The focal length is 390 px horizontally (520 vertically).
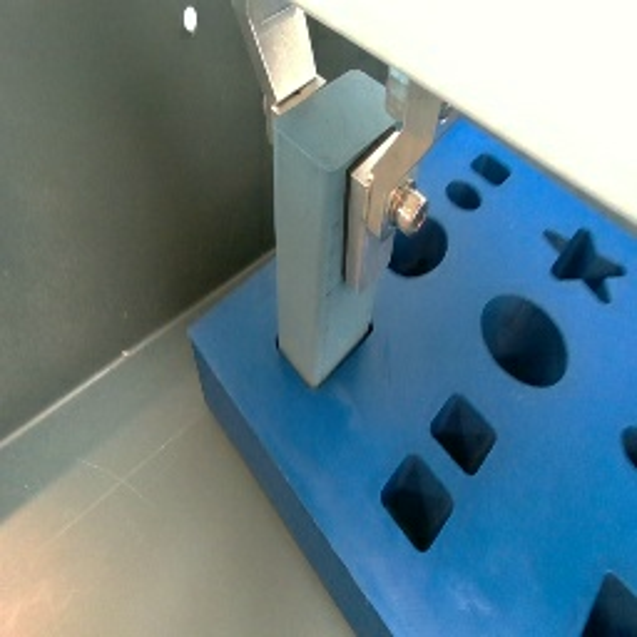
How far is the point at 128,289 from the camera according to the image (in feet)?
0.733

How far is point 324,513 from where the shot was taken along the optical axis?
0.147 metres

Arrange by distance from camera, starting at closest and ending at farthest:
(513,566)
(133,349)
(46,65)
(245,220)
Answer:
(513,566)
(46,65)
(133,349)
(245,220)

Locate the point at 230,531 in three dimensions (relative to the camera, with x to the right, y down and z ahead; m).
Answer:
(-0.040, 0.078, 0.189)

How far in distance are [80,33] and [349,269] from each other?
0.147 meters

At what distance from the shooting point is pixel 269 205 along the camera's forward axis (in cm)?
27.0

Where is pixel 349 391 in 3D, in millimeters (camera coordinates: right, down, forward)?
(17, 24, 172)

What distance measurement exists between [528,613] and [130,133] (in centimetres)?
23.4

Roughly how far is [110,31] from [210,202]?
0.272ft

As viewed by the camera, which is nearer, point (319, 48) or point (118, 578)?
point (118, 578)

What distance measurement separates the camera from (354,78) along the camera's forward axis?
131mm

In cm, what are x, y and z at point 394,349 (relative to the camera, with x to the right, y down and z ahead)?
(3.9, 1.1, 18.4)

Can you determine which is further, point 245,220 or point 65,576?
point 245,220

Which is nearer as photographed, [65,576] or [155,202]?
[65,576]

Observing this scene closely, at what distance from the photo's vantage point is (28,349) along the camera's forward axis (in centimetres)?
19.9

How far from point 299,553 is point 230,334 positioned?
0.086m

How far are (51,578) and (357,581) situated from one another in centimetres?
14.2

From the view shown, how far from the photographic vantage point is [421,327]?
0.191 m

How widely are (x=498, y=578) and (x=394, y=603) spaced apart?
0.040 metres

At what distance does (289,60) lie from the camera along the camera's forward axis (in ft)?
0.396

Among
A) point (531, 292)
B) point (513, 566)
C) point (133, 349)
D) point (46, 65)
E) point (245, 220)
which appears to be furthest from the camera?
point (245, 220)

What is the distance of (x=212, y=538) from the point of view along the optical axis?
18.7 cm

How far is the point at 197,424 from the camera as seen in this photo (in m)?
0.214
